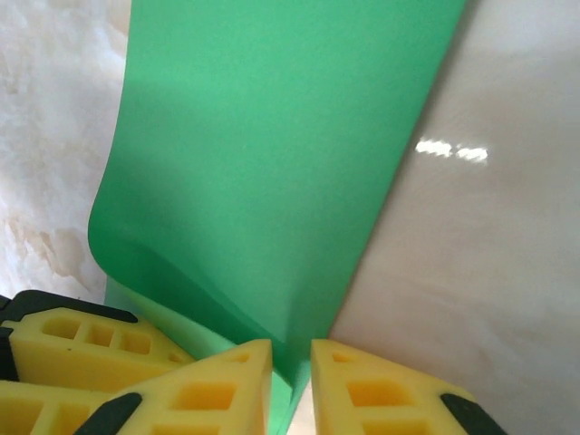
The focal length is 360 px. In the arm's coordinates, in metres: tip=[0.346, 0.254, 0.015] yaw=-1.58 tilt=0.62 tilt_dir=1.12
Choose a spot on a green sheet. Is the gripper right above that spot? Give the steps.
Green sheet: at (268, 115)
Spot straight below the gripper: (302, 347)
Error right in the picture: about -0.009 m
Error up in the picture: about 0.061 m
Picture right, in the arm's axes = (cos(yaw), sin(yaw)) = (cos(-1.58), sin(-1.58)) = (-0.009, -1.000)
Picture up, in the arm's axes = (-sin(yaw), cos(yaw)) = (1.000, -0.009)
Move = error right * picture right + error up * picture up = -0.009 * (-0.009, -1.000) + 0.061 * (1.000, -0.009) = (0.061, 0.008) m
Target = tip + move = (0.346, 0.254) + (0.061, 0.008) = (0.407, 0.262) m
Distance to move = sqrt(0.061^2 + 0.008^2) = 0.062 m
Lined up (within 0.02 m)? 0.062 >= 0.02, so no
